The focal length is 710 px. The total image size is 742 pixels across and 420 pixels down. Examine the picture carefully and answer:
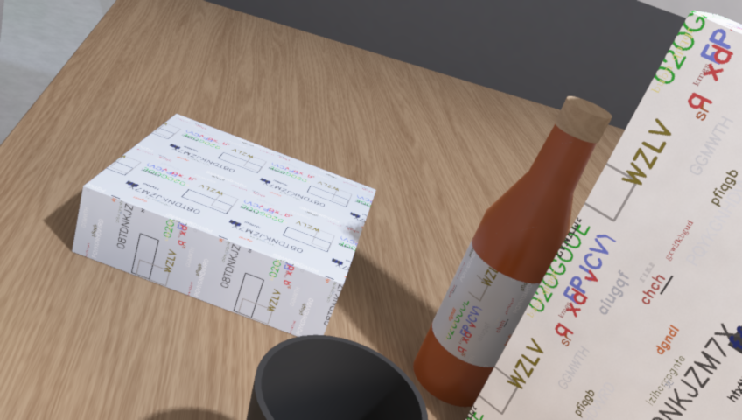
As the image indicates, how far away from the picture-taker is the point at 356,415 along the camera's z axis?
362 mm

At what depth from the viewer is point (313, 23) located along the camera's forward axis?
1230 mm

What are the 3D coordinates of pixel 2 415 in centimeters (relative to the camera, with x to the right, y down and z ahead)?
(-20.0, 11.2, 38.5)

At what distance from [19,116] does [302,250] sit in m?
2.247

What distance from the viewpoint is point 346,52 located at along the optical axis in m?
1.215

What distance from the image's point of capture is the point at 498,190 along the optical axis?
0.906m

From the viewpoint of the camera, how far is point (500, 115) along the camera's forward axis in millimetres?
1195

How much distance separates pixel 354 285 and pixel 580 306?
238mm

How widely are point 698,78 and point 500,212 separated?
0.502ft

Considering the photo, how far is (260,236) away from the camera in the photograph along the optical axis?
51.4 cm

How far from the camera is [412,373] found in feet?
1.751

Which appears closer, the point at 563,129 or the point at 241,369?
the point at 563,129

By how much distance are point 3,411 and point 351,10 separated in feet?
3.179

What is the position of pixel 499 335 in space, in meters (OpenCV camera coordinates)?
(0.088, 0.086, 0.488)

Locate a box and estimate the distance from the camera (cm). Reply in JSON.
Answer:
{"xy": [227, 224], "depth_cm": 51.4}

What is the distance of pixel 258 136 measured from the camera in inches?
31.63

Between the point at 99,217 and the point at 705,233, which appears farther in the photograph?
the point at 99,217
